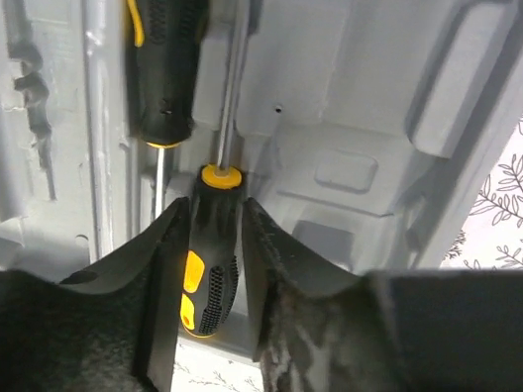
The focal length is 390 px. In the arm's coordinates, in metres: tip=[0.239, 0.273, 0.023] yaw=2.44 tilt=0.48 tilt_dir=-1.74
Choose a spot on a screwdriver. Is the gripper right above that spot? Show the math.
Screwdriver: pixel (211, 273)
Going straight down, the gripper lands at: (214, 207)
Error right in the picture: about 0.002 m
Error up in the picture: about -0.024 m
Picture right, in the arm's axes = (cos(yaw), sin(yaw)) = (cos(2.44), sin(2.44)) = (-0.764, 0.645)
Picture up, in the arm's axes = (-sin(yaw), cos(yaw)) = (-0.645, -0.764)
Move = error right * picture right + error up * picture up = 0.002 * (-0.764, 0.645) + (-0.024) * (-0.645, -0.764) = (0.014, 0.020) m
Goal = tip + move = (0.239, 0.273) + (0.014, 0.020) = (0.253, 0.293) m
Length of the move = sqrt(0.014^2 + 0.020^2) = 0.024 m
Lined up (within 0.02 m)? 0.024 >= 0.02, so no
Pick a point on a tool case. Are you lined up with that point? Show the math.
Tool case: pixel (385, 82)
Going straight down, the gripper lands at: (214, 207)
Error right in the picture: about 0.054 m
Error up in the picture: about 0.051 m
Picture right, in the arm's axes = (cos(yaw), sin(yaw)) = (cos(2.44), sin(2.44)) = (-0.764, 0.645)
Picture up, in the arm's axes = (-sin(yaw), cos(yaw)) = (-0.645, -0.764)
Move = error right * picture right + error up * picture up = 0.054 * (-0.764, 0.645) + 0.051 * (-0.645, -0.764) = (-0.074, -0.004) m
Goal = tip + move = (0.239, 0.273) + (-0.074, -0.004) = (0.165, 0.269) m
Length of the move = sqrt((-0.074)^2 + (-0.004)^2) = 0.074 m
Lined up (within 0.02 m)? 0.074 >= 0.02, so no
